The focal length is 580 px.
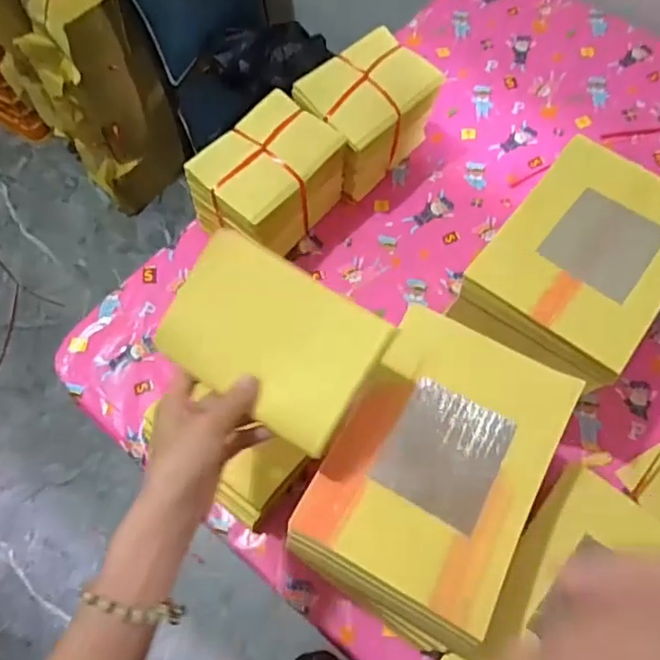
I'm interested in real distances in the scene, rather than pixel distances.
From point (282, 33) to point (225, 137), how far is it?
0.719m

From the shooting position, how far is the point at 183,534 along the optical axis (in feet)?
1.261

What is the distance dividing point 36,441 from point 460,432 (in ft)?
4.109

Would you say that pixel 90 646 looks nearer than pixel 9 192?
Yes

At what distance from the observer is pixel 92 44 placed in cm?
126.9

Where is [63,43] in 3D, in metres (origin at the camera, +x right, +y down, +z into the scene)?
(-0.575, -0.619, 1.251)

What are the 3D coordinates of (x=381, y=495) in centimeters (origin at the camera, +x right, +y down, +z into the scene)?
(4.1, 13.2, 46.1)

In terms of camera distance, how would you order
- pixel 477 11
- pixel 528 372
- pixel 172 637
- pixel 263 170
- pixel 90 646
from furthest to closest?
1. pixel 172 637
2. pixel 477 11
3. pixel 263 170
4. pixel 528 372
5. pixel 90 646

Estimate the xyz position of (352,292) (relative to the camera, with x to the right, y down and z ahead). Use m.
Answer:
(0.030, -0.049, 0.760)

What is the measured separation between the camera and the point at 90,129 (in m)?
1.449

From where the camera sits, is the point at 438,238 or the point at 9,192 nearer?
the point at 438,238

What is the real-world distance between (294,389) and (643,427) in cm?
44.8

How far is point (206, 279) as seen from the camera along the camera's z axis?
1.514ft

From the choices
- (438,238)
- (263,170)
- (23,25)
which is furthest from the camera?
(23,25)

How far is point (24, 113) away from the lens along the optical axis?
1.666m

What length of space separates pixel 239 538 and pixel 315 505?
0.204 metres

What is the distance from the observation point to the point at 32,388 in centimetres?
144.7

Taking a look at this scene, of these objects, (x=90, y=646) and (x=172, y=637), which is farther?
(x=172, y=637)

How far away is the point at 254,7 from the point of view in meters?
1.356

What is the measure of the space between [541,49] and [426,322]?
0.646 meters

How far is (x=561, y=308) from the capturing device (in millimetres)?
527

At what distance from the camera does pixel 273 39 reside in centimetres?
126.5

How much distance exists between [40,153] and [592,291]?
175.2 cm
